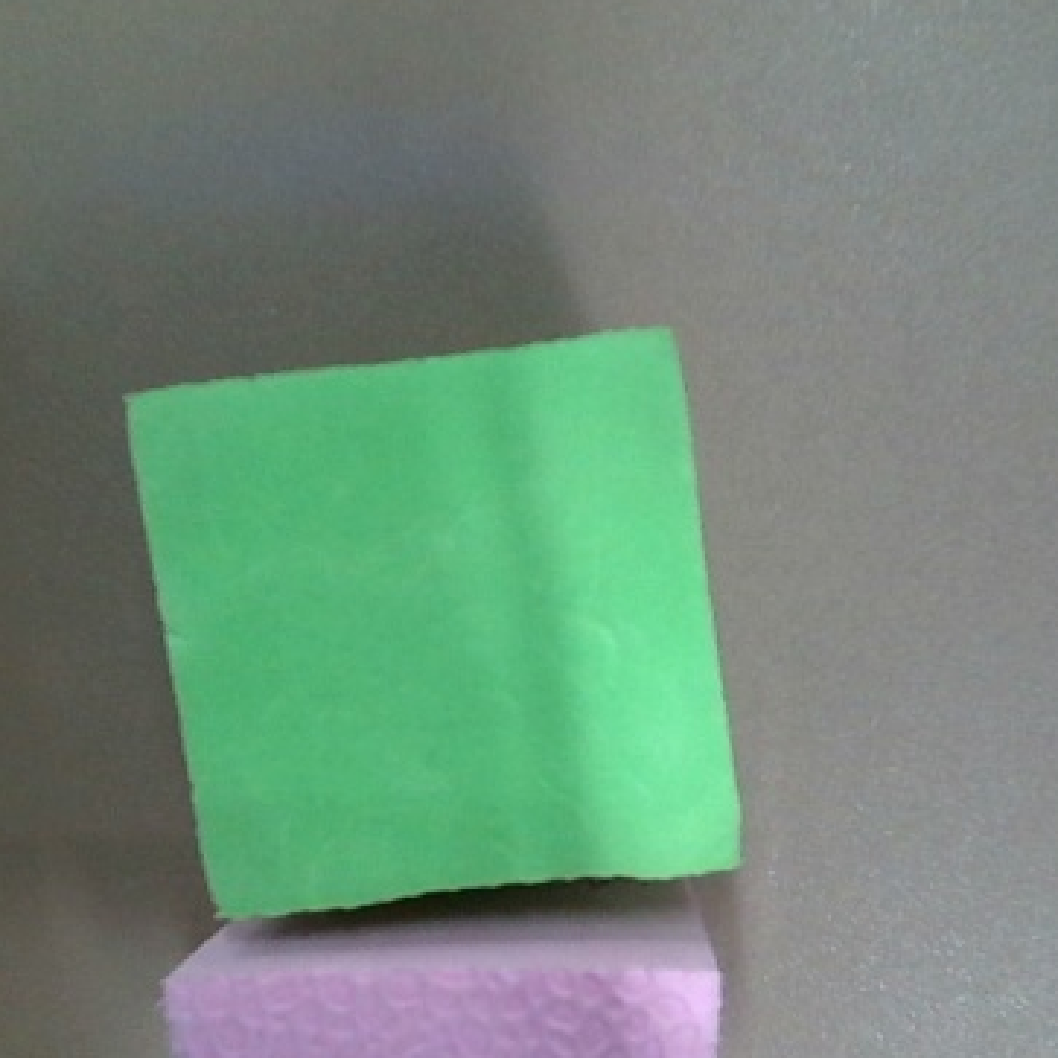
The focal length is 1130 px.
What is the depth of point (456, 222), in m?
0.181
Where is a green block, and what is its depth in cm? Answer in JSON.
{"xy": [435, 601], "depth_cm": 12.1}
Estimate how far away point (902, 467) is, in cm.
17.8
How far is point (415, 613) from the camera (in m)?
0.122
